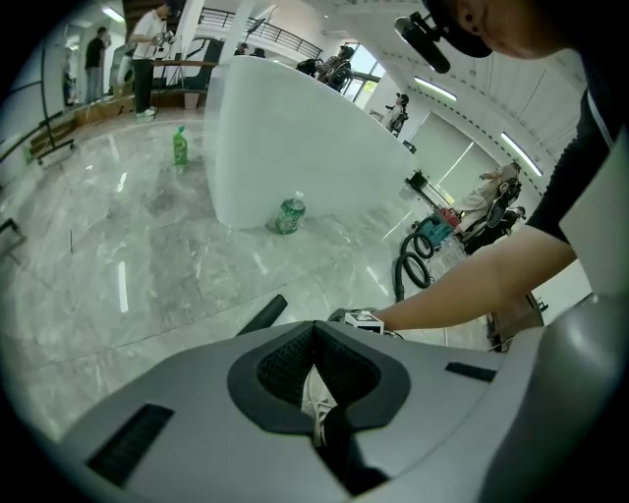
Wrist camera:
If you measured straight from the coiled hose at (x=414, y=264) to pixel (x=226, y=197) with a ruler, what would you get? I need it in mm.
1292 mm

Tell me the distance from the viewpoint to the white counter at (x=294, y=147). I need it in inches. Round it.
17 in

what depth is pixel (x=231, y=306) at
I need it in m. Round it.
0.41 m

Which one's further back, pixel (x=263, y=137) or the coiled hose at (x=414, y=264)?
the coiled hose at (x=414, y=264)

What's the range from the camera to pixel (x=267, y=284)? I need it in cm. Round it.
50 cm

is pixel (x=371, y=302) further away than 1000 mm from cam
no

